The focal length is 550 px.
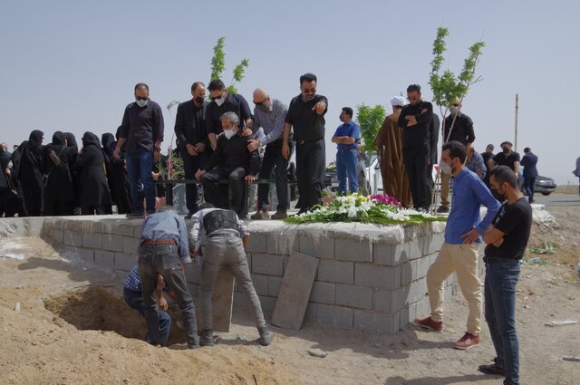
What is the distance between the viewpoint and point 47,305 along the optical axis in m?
6.86

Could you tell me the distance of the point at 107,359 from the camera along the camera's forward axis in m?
3.90

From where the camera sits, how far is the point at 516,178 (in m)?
4.56

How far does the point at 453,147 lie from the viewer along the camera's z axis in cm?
557

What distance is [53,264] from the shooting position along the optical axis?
26.2 ft

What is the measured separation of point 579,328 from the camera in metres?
6.62

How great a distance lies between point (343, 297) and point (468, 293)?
4.26 feet

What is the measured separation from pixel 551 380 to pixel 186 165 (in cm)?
530

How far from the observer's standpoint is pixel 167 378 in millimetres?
3953

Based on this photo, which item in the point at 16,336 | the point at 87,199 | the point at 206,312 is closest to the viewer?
the point at 16,336

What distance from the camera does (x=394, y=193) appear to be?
897 centimetres

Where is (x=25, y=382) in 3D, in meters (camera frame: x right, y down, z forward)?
(-1.73, 1.24, 3.62)

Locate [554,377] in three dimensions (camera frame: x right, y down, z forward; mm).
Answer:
(2433, 1703, 5098)

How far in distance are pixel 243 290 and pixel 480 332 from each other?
8.84ft

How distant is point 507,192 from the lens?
179 inches

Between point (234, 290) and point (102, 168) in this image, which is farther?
point (102, 168)

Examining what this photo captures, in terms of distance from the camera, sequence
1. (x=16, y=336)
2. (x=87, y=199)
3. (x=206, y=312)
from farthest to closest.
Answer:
(x=87, y=199), (x=206, y=312), (x=16, y=336)

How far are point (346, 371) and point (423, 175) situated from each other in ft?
11.1

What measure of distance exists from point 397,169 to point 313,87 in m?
2.62

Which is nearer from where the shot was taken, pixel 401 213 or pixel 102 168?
pixel 401 213

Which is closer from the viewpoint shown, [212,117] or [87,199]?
[212,117]

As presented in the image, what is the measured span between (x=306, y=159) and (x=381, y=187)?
10795 millimetres

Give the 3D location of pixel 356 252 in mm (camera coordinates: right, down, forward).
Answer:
(697, 626, 5789)
